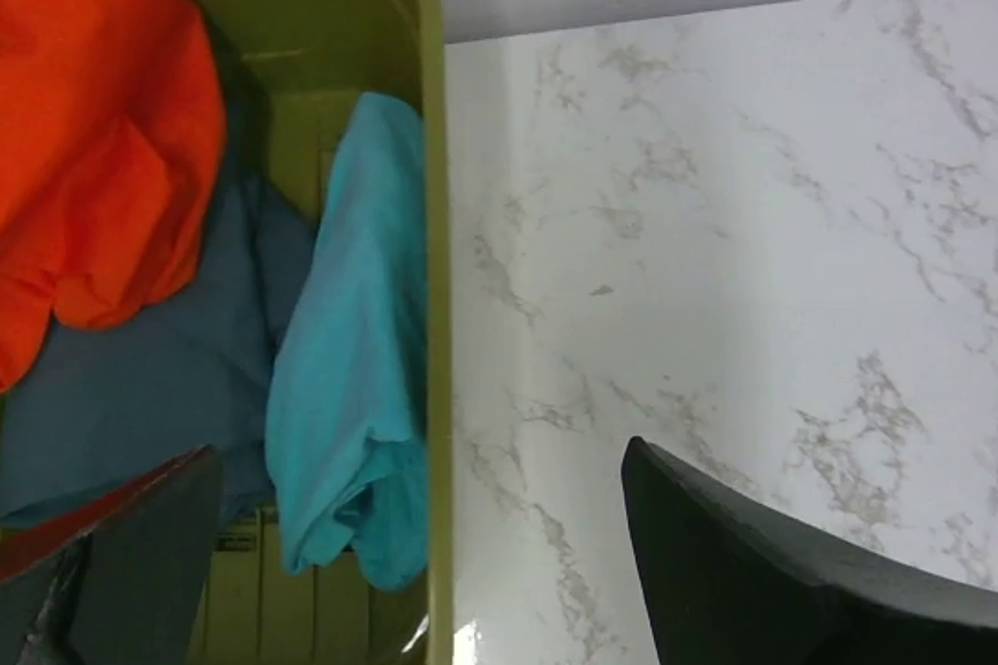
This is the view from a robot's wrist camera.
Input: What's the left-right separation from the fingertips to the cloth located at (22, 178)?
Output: Close to 17.4 centimetres to the left.
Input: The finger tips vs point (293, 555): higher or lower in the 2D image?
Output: The finger tips are higher in the 2D image.
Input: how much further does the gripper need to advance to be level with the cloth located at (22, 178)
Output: 18.3 centimetres along the approach axis.
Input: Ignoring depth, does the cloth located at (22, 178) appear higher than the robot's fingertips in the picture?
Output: Yes.
